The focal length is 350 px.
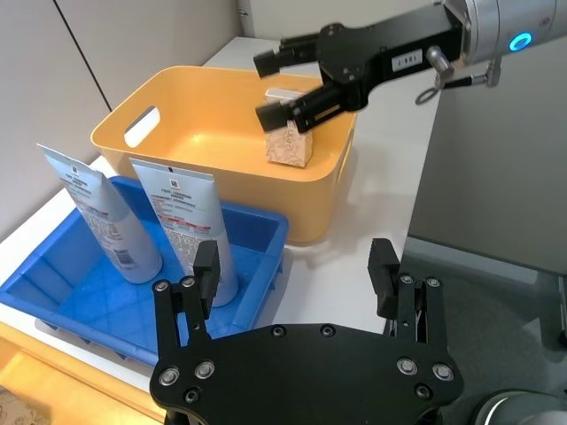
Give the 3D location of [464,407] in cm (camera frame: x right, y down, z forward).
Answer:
(50.9, 54.6, 96.6)

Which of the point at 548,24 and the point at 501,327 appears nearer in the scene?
the point at 548,24

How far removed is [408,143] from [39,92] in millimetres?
553

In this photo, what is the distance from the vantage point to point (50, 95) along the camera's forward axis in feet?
1.632

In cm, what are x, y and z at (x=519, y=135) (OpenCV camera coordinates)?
(58.0, -19.0, 84.5)

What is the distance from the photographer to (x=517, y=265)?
121.3cm

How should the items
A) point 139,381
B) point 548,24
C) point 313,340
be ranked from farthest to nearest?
1. point 139,381
2. point 548,24
3. point 313,340

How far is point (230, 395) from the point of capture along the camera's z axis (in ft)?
0.343

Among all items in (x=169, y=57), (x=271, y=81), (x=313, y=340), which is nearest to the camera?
(x=313, y=340)

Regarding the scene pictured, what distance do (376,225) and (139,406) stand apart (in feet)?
1.080

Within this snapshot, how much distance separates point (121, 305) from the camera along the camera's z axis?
0.397 metres

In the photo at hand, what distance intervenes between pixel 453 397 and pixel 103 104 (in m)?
0.649

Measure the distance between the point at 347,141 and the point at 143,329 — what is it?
30.5 cm

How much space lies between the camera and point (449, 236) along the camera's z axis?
1.202 m

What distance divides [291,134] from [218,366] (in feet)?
1.317

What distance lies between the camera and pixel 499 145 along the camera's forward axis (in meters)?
0.884

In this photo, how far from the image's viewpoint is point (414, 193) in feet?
1.600

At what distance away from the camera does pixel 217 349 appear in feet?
0.390

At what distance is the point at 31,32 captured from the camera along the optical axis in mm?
449

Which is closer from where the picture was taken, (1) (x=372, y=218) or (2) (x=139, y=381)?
(2) (x=139, y=381)

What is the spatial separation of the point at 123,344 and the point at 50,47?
1.418 ft

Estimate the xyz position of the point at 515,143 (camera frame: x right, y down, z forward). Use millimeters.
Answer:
(582, -174, 865)

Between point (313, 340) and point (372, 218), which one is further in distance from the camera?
point (372, 218)
